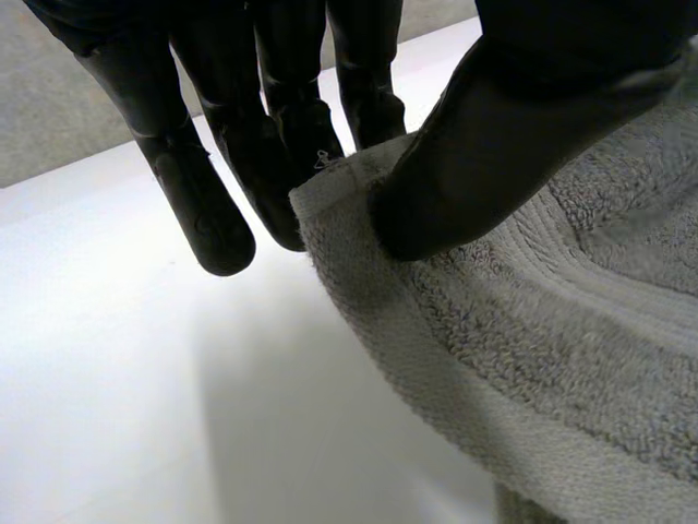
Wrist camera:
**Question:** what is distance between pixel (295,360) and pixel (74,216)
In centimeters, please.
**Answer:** about 33.5 centimeters

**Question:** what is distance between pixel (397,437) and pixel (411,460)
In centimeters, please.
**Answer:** about 1.1 centimeters

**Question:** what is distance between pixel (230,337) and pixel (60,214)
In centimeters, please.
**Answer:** about 31.8 centimeters

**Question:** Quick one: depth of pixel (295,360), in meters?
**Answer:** about 0.209 meters

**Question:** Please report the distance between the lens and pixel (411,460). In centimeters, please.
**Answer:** about 16.3 centimeters

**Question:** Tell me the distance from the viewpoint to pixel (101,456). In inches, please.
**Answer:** about 7.5 inches

